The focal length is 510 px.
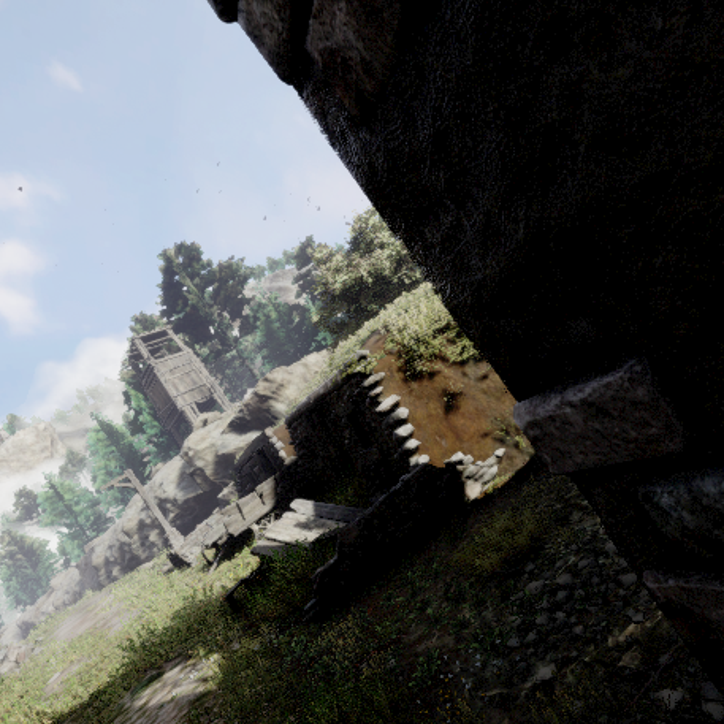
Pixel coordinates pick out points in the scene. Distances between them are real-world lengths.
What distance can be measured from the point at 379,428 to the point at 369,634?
14.0 feet

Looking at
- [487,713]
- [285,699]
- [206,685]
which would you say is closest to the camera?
[487,713]

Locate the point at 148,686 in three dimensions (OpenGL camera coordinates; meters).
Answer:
(-3.53, -5.42, -8.18)

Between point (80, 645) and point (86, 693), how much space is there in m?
6.90

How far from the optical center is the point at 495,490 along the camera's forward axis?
754 cm

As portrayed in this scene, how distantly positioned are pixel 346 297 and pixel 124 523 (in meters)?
22.1

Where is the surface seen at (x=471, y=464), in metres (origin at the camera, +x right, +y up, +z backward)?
(1.79, -1.70, -8.01)

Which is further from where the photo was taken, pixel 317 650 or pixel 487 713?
pixel 317 650

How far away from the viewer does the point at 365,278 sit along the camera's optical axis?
20846 mm

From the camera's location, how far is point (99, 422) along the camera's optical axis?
54.9 metres

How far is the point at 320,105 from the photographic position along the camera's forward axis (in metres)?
2.27

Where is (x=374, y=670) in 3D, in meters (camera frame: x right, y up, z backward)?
(0.13, -3.06, -4.73)

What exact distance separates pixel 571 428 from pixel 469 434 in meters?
6.57

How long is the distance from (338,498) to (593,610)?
8.55 meters

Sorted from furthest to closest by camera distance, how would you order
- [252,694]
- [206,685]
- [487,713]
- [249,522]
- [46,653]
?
[46,653], [249,522], [206,685], [252,694], [487,713]

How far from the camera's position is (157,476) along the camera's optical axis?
1288 inches

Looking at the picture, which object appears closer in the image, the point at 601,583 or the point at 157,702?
the point at 601,583

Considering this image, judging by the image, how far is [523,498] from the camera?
6536mm

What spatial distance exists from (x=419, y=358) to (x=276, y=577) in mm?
4377

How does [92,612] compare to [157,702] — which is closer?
[157,702]

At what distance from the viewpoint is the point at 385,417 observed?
27.9ft

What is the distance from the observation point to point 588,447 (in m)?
1.86

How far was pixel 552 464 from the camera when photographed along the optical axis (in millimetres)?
2074
